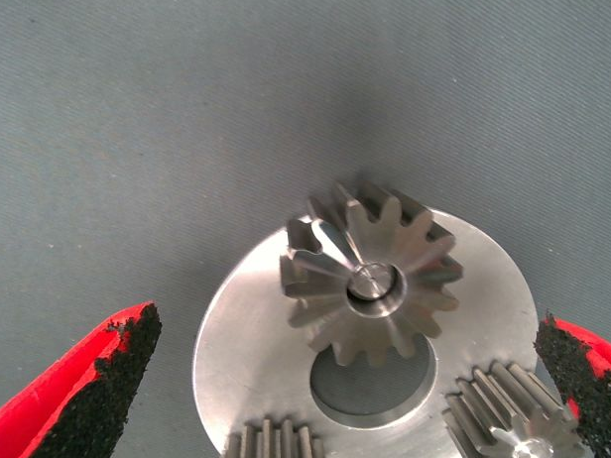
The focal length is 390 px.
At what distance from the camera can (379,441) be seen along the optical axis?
0.157 meters

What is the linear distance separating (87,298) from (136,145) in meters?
0.057

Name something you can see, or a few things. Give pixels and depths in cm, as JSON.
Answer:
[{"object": "larger gear", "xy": [372, 287], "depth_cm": 10.9}]

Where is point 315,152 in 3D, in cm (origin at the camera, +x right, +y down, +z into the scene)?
(0.4, -2.6, 13.1)

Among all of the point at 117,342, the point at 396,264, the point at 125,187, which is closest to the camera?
the point at 117,342

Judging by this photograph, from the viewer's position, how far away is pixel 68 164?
0.124m

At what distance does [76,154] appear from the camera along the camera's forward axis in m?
0.123

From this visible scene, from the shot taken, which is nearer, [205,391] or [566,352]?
[566,352]

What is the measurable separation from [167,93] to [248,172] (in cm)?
3.5

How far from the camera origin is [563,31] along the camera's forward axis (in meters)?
0.130

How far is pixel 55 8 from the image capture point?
11.2 cm

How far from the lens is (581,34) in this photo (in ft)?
0.430

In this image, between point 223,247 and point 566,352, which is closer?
point 566,352

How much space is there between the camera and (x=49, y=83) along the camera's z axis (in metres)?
0.117

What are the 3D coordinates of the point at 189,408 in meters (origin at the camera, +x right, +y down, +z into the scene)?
(-0.045, 0.071, 0.151)

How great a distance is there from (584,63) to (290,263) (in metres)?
0.126

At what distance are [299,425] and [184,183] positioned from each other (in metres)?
0.101

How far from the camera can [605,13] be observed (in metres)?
0.130
